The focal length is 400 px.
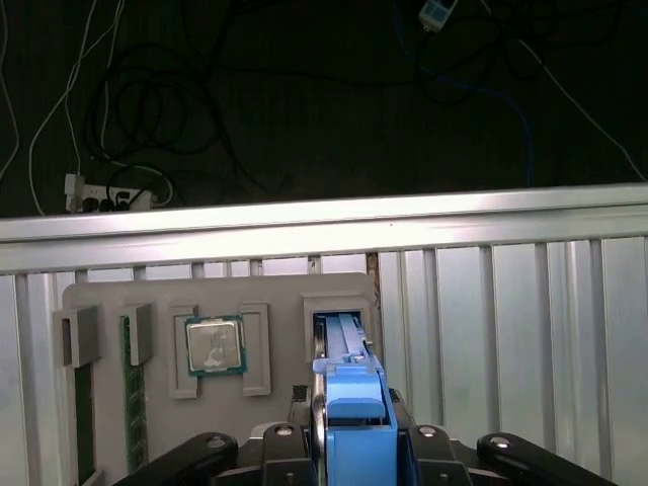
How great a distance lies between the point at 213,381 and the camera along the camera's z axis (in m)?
0.266

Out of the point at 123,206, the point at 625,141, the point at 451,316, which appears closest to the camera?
the point at 451,316

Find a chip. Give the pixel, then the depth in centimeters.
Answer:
(214, 345), 25.4 centimeters

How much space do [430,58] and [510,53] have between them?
0.232m

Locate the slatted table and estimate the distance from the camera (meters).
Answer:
(506, 305), 0.282 meters

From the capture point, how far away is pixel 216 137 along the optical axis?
1.098 m

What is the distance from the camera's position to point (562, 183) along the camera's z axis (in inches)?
44.86

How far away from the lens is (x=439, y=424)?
0.281m

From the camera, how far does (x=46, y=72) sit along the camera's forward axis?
43.05 inches

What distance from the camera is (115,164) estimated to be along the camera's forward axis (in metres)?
1.094

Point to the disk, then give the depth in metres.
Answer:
(353,389), 0.122 metres

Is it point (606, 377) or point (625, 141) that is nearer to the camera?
point (606, 377)

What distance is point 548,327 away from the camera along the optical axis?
28.3cm

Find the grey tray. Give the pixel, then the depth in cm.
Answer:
(274, 292), 26.8 cm

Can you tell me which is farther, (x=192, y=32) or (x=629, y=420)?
(x=192, y=32)

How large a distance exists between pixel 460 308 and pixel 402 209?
0.265 feet

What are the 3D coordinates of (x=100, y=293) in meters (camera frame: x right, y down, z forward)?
(-0.148, 0.030, 0.263)

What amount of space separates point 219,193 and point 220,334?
89.7 cm

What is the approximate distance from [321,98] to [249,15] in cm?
30.0

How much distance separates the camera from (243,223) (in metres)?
0.275

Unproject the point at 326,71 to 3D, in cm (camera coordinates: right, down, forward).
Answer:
(0.6, -48.9, 110.3)
